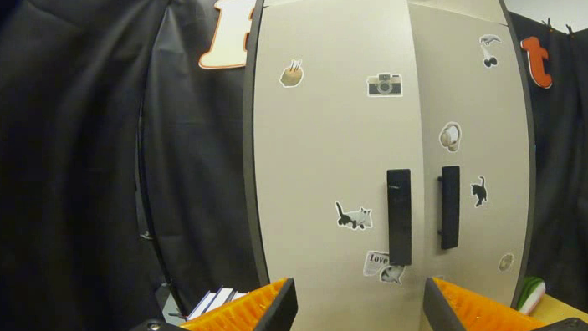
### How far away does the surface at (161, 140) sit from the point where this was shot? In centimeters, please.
72.9

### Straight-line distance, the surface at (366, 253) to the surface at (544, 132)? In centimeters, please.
83.9

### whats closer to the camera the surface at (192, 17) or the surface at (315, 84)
surface at (315, 84)

